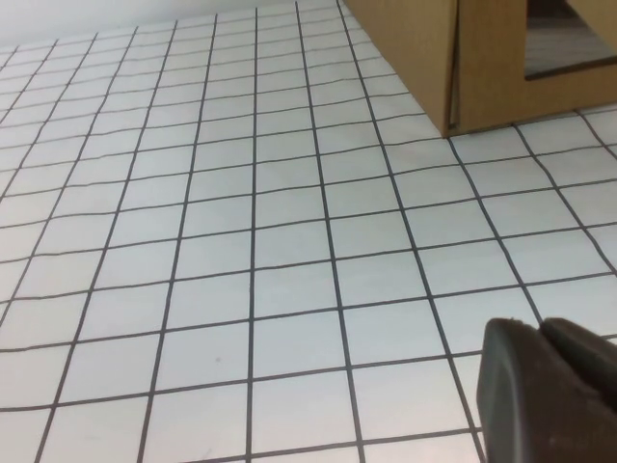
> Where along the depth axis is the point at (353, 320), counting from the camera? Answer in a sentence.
In camera coordinates, the point at (353, 320) has a depth of 305 mm.
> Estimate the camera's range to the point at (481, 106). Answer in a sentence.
The camera sees the point at (481, 106) at a depth of 415 mm.
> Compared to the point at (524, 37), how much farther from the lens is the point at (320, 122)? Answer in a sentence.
Depth-wise, the point at (320, 122) exceeds the point at (524, 37) by 79 mm.
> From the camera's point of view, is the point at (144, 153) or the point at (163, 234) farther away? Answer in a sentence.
Comparing how far the point at (163, 234) and the point at (144, 153) are from the camera, the farther is the point at (144, 153).
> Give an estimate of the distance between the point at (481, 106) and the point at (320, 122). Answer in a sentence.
The direct distance between the point at (481, 106) and the point at (320, 122) works out to 124 mm.
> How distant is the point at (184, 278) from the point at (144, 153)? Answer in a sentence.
The real-world distance between the point at (144, 153) and the point at (184, 278) is approximately 158 mm.
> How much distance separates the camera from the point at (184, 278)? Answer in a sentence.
The point at (184, 278) appears at a camera distance of 345 mm.
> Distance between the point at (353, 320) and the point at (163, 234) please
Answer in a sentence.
A straight line from the point at (353, 320) to the point at (163, 234) would be 146 mm long.
